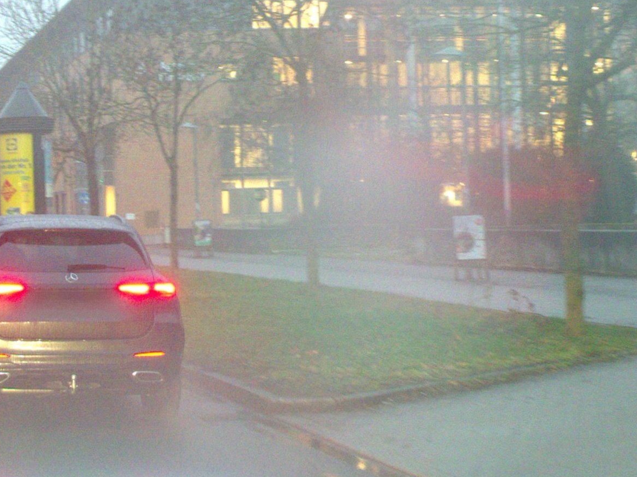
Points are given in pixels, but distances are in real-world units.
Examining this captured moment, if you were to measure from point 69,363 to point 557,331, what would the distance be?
31.6 feet

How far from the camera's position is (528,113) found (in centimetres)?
4849

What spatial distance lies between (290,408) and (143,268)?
1887 mm

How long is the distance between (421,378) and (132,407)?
3929mm

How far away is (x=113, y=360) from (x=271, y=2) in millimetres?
18697

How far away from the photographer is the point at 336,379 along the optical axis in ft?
55.1

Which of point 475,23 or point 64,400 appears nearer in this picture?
point 64,400

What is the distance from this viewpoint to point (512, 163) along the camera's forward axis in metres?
62.4

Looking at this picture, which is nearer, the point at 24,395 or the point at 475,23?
the point at 24,395

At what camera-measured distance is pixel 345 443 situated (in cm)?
1330

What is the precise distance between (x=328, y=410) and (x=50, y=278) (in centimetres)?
252

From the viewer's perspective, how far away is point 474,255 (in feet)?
119

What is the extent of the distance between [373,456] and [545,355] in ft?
21.3

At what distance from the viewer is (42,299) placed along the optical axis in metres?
13.4

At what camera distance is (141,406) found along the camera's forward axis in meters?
13.4

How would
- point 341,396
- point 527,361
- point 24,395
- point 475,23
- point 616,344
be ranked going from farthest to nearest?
1. point 475,23
2. point 616,344
3. point 527,361
4. point 341,396
5. point 24,395

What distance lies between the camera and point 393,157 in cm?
6385

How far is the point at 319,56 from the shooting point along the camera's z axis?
3194cm

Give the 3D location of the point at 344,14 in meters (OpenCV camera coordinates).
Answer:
(0.44, -3.84, 32.22)

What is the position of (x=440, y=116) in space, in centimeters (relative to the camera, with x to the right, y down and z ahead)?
(418, -413, 6379)

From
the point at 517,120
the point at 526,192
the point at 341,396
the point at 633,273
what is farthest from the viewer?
the point at 526,192

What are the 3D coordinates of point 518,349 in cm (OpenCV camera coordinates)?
(205, 113, 1920)
